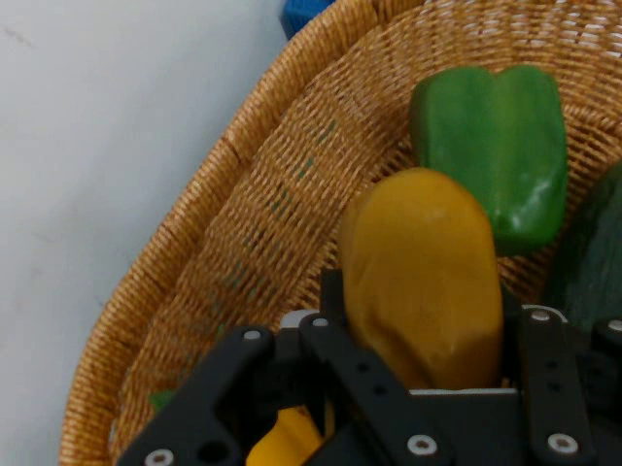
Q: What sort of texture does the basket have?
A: It has a tightly woven, wicker-like texture.
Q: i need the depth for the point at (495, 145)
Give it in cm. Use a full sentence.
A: Relative to the camera, the point at (495, 145) sits at a depth of 23.6 cm.
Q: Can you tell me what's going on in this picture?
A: A black robotic gripper is holding a rounded, dark yellow object over a woven basket that has green, produce-like items in it.
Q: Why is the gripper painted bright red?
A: It isn't red; it's black.
